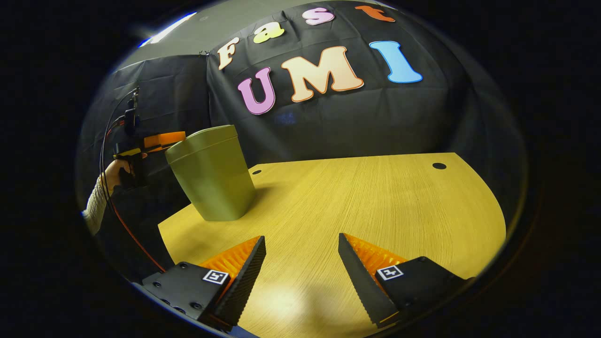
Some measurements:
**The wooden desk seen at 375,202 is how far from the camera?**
30.9 centimetres

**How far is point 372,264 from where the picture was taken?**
8.7 centimetres

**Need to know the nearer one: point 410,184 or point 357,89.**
point 410,184

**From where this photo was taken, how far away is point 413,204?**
25.6 centimetres

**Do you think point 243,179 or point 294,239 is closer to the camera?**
point 294,239

